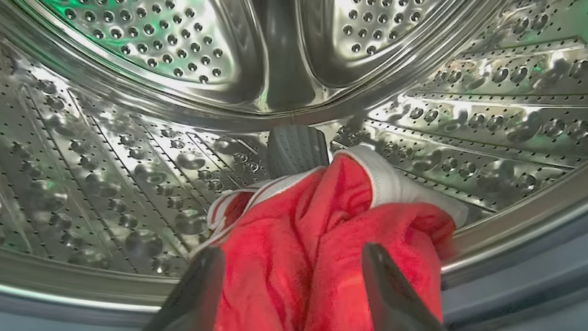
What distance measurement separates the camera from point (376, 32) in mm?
365

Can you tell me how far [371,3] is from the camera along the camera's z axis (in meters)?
0.359

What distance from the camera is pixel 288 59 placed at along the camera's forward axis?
1.241 ft

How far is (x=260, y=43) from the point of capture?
37.1 cm

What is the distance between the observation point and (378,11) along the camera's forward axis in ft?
1.173
